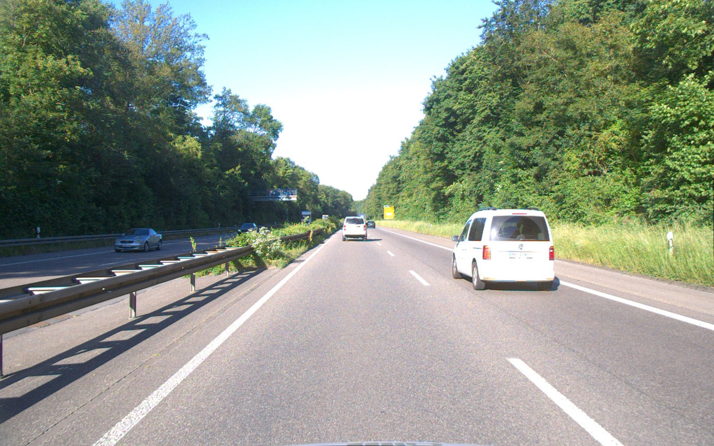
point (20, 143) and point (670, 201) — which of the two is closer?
point (670, 201)

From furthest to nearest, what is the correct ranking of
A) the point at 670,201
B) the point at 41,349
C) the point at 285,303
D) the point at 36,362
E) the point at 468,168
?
1. the point at 468,168
2. the point at 670,201
3. the point at 285,303
4. the point at 41,349
5. the point at 36,362

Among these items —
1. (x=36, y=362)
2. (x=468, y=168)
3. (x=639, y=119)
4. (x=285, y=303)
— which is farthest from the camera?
(x=468, y=168)

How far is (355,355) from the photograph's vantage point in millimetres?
6804

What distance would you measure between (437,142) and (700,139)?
45179mm

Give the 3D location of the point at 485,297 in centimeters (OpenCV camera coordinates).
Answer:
(246, 150, 1211)

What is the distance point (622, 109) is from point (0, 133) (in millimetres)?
34790

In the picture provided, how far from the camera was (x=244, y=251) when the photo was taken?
19.2 metres

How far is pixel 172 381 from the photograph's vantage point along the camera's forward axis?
5.63m

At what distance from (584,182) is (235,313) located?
89.9 feet

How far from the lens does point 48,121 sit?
35620 millimetres

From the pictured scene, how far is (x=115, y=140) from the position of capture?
41.5 m

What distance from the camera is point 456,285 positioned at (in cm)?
1428

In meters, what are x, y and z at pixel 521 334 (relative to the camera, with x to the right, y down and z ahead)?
(2.15, 1.49, 8.15)

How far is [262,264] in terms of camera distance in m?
20.0

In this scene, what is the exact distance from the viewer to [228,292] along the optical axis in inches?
511

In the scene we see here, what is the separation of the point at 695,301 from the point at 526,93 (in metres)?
28.5

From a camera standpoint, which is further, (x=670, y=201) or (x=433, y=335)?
(x=670, y=201)

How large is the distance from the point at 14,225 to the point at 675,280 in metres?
32.0

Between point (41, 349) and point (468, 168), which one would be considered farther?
point (468, 168)

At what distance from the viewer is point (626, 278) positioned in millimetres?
16284

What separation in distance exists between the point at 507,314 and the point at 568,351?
267 cm

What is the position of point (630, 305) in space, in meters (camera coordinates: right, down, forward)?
(4.97, 1.53, 11.15)
